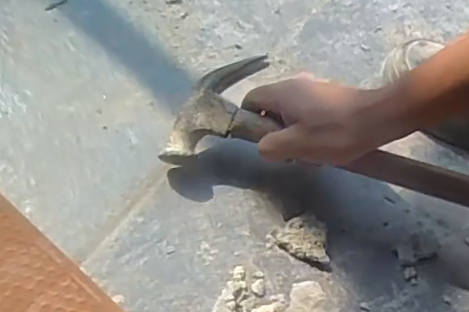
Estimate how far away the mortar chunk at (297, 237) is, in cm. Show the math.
Opposite edges: (272, 237), (327, 238)
Real span ~ 4.8 cm
Apparent span = sqrt((327 - 272)**2 + (238 - 237)**2) = 55 px
Focal length ~ 570 px
Distance from the camera = focal length * real span / apparent span = 570 * 4.8 / 55 = 49.7 cm
